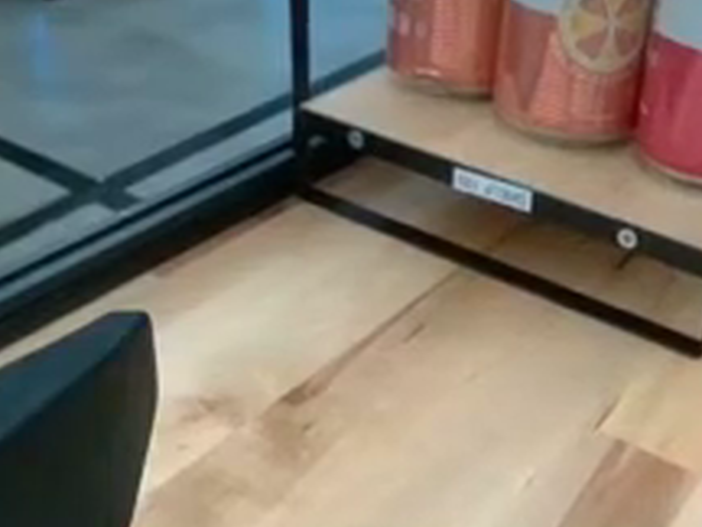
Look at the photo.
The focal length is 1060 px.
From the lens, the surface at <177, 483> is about 32 centimetres away.
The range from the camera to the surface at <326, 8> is 289 centimetres.
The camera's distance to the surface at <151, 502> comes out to 31 centimetres.
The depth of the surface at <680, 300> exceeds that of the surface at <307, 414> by 6 centimetres.
